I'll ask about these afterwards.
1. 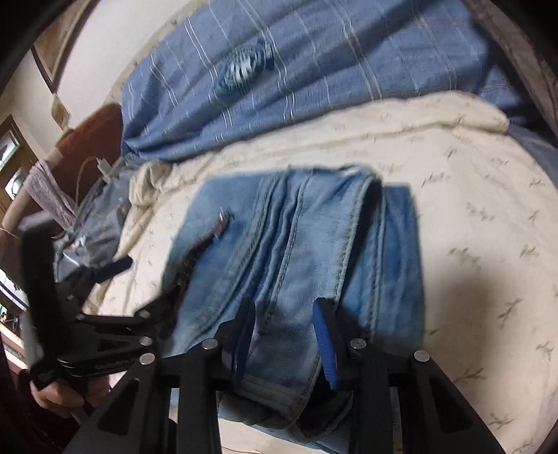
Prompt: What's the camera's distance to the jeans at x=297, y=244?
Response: Around 124 millimetres.

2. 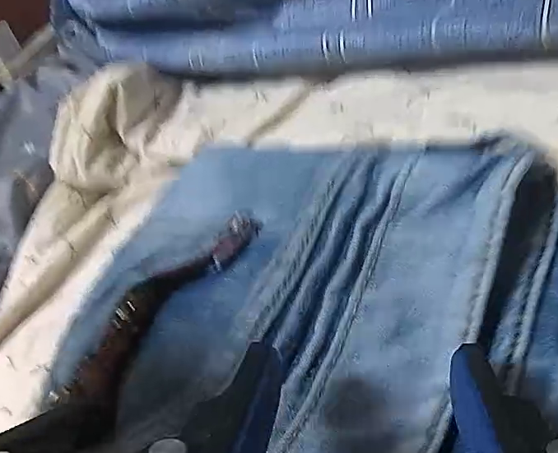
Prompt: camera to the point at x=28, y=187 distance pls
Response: Roughly 460 millimetres.

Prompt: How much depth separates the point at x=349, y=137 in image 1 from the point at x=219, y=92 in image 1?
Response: Depth difference is 105 millimetres.

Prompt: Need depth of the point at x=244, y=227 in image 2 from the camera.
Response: The depth is 190 millimetres.

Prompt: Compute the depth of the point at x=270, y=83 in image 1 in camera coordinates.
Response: About 337 millimetres from the camera.

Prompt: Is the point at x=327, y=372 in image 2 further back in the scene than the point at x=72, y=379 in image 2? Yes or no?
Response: No.

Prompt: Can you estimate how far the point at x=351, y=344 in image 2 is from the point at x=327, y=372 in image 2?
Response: I'd say 11 millimetres.

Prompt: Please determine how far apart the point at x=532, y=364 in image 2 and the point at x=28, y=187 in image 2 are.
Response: About 473 millimetres.

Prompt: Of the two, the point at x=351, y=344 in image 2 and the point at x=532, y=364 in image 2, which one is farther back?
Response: The point at x=351, y=344 in image 2 is the farther one.

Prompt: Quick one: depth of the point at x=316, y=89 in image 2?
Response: It's 400 millimetres away.

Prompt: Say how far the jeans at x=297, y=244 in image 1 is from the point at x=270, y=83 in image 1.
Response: About 389 millimetres, straight-line.

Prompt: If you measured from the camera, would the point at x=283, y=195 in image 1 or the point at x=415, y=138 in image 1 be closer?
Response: The point at x=283, y=195 in image 1 is nearer.

